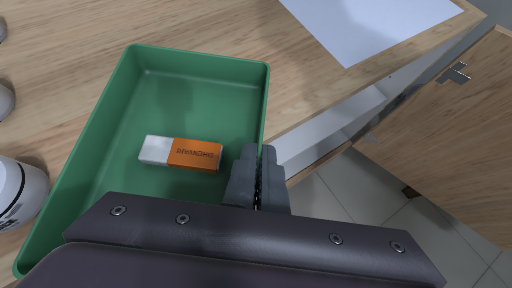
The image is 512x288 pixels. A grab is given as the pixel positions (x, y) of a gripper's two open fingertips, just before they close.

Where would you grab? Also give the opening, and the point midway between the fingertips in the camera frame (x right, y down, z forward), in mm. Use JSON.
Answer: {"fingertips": [[177, 183], [191, 131]], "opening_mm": 46, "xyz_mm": [-58, 10, 171]}

